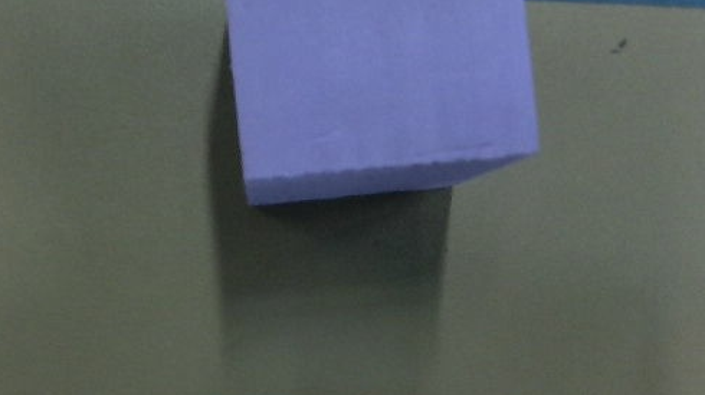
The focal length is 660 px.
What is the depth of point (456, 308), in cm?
19.2
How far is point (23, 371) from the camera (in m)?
0.188
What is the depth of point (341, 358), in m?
0.190
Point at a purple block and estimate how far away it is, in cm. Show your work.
Pixel: (380, 50)
Endpoints: (232, 56), (526, 29)
Apparent span = √((526 − 232)² + (56 − 29)²) = 295 px
Physical span ≈ 5.9 cm
Depth = focal length × physical span ÷ apparent span = 660 × 5.9 ÷ 295 = 13.2 cm
